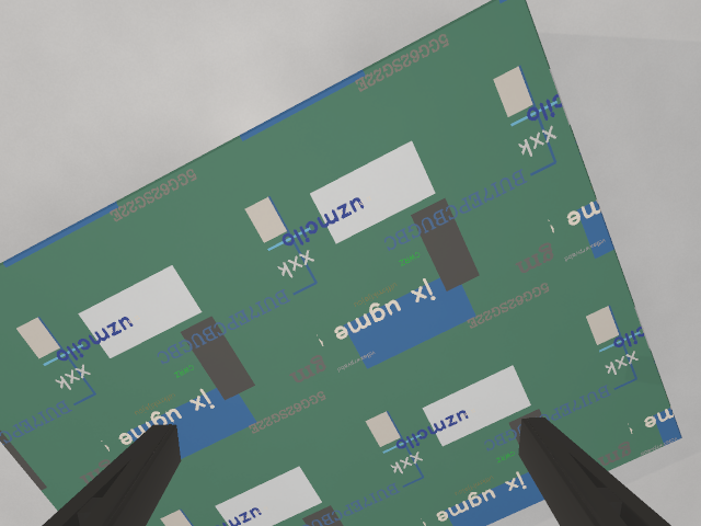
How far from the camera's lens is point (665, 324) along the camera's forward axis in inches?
7.72

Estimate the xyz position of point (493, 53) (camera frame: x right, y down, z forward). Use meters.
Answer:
(0.042, -0.062, 0.126)

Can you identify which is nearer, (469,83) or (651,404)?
(469,83)

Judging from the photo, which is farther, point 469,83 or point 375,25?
point 375,25

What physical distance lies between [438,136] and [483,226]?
3.2 centimetres

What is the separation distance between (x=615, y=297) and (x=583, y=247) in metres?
0.022

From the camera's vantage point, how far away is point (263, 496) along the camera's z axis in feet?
0.517

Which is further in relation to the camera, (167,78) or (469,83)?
(167,78)

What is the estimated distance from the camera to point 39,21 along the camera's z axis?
15.6cm

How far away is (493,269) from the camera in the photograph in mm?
141

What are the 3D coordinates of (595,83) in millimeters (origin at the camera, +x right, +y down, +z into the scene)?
(97, -71, 170)

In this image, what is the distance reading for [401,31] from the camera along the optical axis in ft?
0.533

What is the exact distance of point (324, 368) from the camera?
147mm

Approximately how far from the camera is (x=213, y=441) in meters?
0.151

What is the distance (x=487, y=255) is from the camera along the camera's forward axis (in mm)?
140

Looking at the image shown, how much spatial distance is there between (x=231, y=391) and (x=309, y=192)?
2.88 inches

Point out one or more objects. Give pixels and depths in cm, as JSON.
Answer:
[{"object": "box", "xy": [344, 306], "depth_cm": 14.2}]

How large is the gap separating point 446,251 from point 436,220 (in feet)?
0.035
